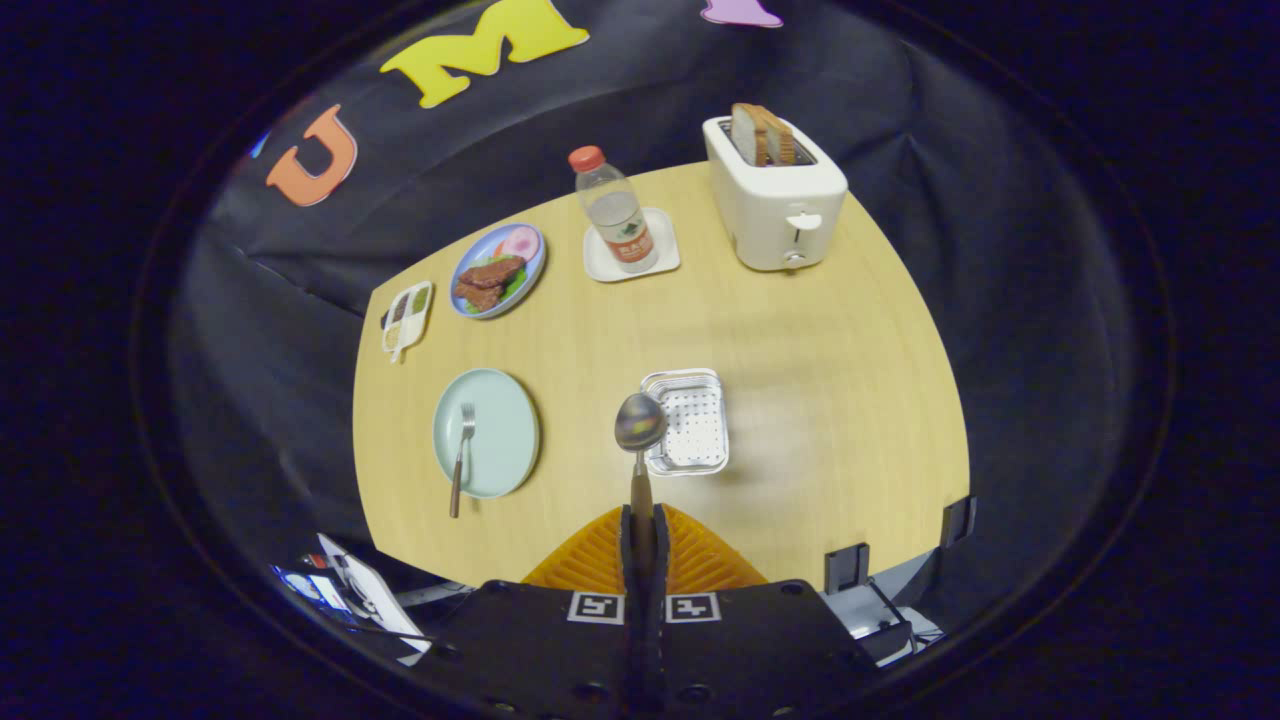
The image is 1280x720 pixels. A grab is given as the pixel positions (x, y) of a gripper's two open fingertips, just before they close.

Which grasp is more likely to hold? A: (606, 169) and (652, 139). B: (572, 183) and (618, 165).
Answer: B

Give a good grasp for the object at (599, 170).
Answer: [[569, 179], [617, 167]]

